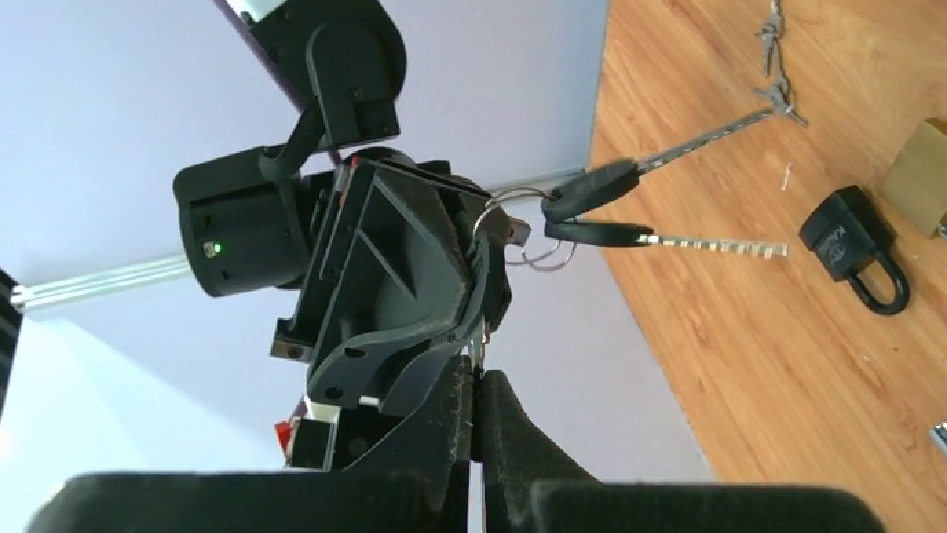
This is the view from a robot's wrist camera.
**Question:** If this photo were rotated 180 degrees, which side would the brass padlock at pixel (938, 175) be on, left or right?
**Answer:** left

**Question:** Coming at the black padlock at pixel (844, 233) from the side nearest the gripper: is that from the right or left in the image?
**Answer:** left

**Question:** Is there more horizontal room between the brass padlock at pixel (938, 175) and the right edge of the photo than between it and the left edge?
**Answer:** no

